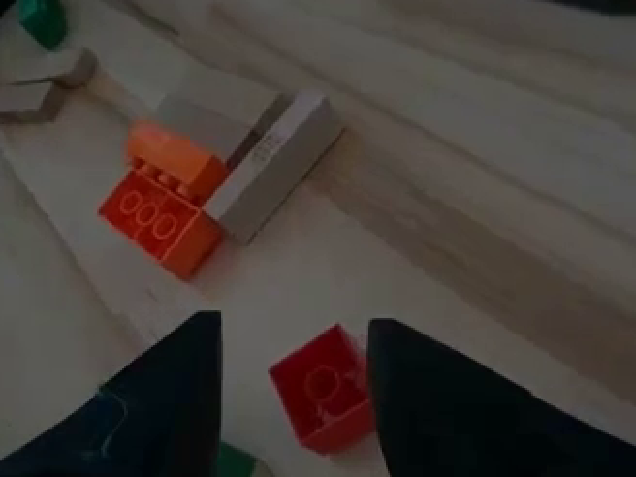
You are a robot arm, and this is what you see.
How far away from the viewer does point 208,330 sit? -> Maybe 9.5 centimetres.
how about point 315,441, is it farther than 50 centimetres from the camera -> no
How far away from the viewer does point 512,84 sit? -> The camera is 28.3 centimetres from point 512,84.
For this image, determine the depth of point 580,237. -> 23.8 centimetres.
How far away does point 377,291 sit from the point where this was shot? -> I'd say 25.9 centimetres.
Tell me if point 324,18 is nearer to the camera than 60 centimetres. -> yes
